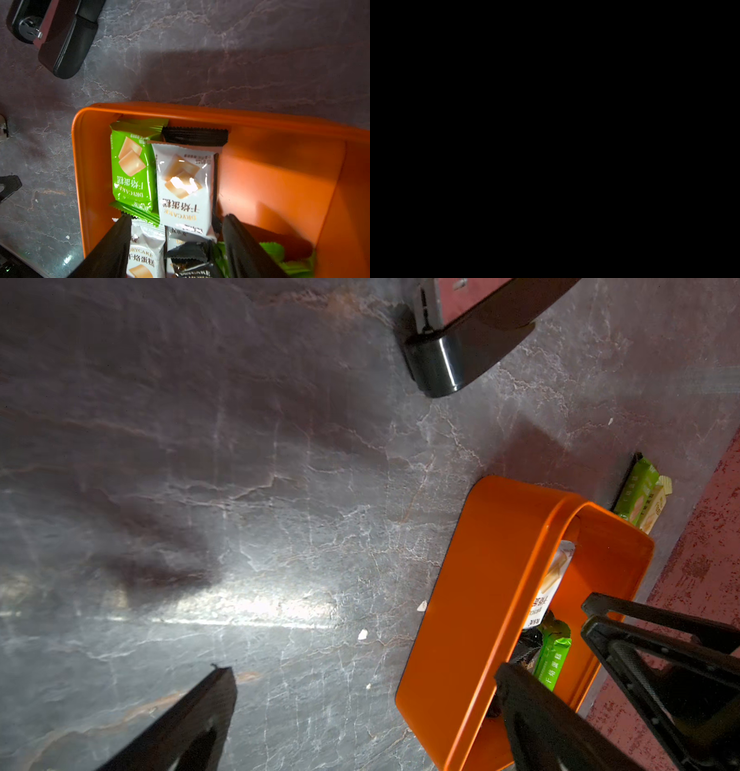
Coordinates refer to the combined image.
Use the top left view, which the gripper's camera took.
**to reach the green packet located at (132,165) do the jaws go right?
A. No
B. Yes**
A

**Q: fingertip offset to the white packet located at (184,183) in gripper frame?**
0.6 centimeters to the right; 0.5 centimeters up; 2.9 centimeters forward

**Tell me how much farther the gripper must advance to line up with the green packet located at (132,165).
A. 10.1 centimeters
B. 4.6 centimeters**
B

